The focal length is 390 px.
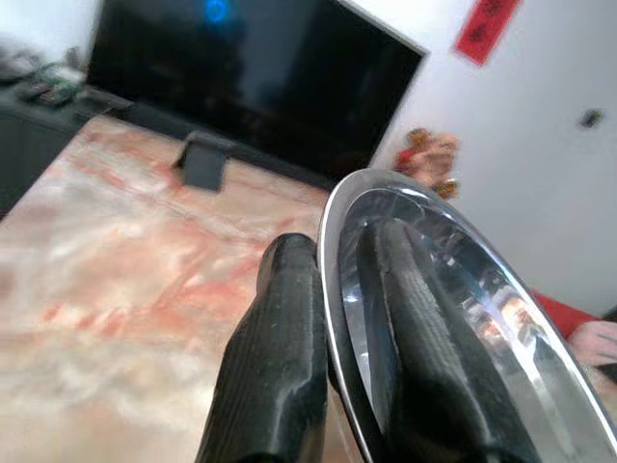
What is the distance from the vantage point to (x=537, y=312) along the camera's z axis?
0.620 ft

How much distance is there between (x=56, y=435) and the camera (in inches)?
8.35

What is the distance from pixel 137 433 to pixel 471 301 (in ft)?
0.674

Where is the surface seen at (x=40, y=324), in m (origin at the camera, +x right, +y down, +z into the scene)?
(-0.190, 0.066, 0.271)

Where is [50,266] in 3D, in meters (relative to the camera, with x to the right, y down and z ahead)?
(-0.221, 0.031, 0.329)

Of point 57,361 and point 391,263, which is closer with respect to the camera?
point 391,263

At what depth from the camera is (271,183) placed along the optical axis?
0.840 metres

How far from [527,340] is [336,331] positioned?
0.504 ft

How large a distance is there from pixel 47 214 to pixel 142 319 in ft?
0.583

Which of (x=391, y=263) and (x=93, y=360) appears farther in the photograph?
(x=93, y=360)

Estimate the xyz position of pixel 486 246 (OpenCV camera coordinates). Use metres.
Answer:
(0.086, 0.008, 0.191)

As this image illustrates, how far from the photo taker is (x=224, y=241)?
1.647 feet

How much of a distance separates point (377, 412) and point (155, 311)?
0.304 m

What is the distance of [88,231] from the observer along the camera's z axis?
1.305 feet

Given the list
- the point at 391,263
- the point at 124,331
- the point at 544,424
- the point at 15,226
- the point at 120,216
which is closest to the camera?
the point at 391,263

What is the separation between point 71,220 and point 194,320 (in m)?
0.184

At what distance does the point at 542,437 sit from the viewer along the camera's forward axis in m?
0.166

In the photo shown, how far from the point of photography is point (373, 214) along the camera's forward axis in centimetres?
14.9

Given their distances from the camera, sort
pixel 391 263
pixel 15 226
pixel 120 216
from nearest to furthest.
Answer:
pixel 391 263 → pixel 15 226 → pixel 120 216

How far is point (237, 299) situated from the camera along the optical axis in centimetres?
39.8

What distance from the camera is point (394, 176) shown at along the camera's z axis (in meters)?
0.163

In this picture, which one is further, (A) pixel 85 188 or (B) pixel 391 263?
(A) pixel 85 188

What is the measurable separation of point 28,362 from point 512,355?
0.919ft
